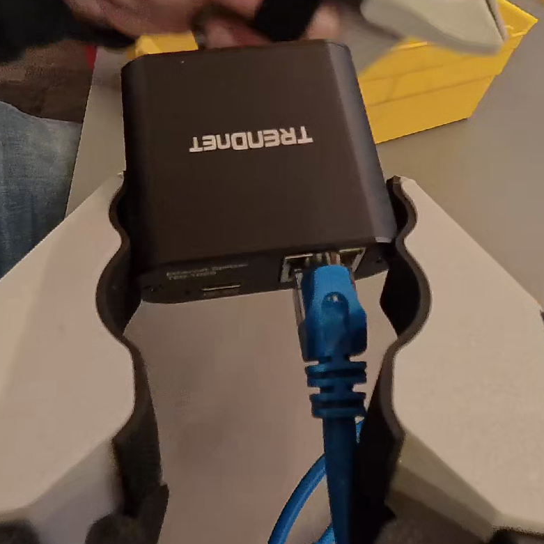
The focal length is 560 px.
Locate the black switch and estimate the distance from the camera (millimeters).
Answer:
(245,160), 111 millimeters

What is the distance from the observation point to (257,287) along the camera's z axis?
0.392 ft

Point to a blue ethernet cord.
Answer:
(332, 333)

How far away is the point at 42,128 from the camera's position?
45.7 cm

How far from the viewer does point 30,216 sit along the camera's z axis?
40.0cm

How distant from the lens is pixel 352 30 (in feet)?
0.70

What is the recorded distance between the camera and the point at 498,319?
0.296 ft

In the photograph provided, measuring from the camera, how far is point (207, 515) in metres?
0.27

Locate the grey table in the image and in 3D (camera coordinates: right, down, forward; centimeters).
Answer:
(495, 203), at (18.1, -5.8, 45.7)
